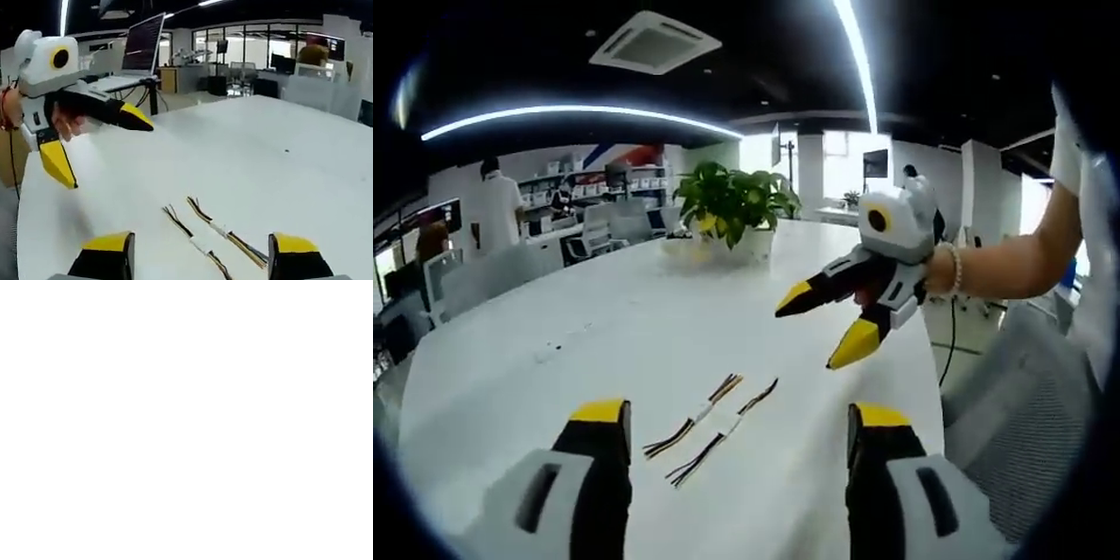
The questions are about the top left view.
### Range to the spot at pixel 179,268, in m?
The camera is 0.193 meters from the spot at pixel 179,268.

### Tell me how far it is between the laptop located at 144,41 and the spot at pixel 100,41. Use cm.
They're about 593.7 centimeters apart.

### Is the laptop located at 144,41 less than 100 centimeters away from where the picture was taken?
Yes.

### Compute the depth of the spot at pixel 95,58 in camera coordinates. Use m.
Around 5.049 meters.

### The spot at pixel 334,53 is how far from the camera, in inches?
88.2 inches, roughly.

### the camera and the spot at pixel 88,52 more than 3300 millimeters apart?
Yes.

